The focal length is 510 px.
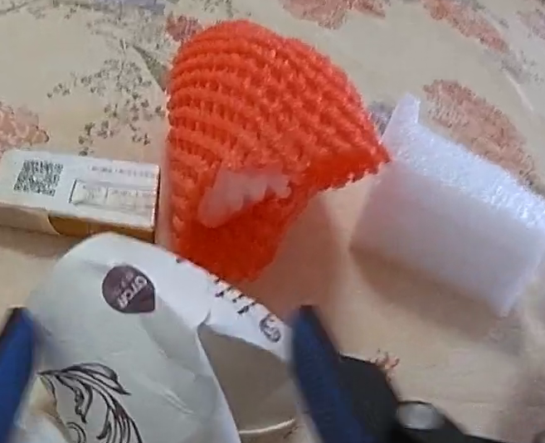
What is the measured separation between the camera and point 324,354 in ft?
0.341

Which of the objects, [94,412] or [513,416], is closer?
[94,412]

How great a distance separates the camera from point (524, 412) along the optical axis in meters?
0.191

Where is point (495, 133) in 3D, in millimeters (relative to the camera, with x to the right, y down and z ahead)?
(165, -60, 344)

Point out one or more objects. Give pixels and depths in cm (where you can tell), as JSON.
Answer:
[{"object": "crumpled white paper bag", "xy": [150, 377], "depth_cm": 11.3}, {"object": "small flat carton", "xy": [75, 194], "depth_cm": 17.9}, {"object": "orange foam fruit net", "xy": [250, 136]}]

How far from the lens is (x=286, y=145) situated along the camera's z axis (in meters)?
0.153

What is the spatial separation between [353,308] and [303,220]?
0.153ft

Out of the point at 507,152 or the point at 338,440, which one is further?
the point at 507,152

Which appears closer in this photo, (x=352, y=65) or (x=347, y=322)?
(x=347, y=322)

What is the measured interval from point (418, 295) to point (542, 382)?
76mm

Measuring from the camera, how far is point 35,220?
174mm

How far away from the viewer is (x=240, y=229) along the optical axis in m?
0.166

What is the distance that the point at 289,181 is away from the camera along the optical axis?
6.08 inches

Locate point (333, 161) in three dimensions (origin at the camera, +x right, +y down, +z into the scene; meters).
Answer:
(0.018, -0.017, 0.150)

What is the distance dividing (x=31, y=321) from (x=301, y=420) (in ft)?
0.319

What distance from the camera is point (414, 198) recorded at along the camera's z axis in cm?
19.2

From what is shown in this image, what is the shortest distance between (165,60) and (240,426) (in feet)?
0.721

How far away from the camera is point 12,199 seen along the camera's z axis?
6.69 inches
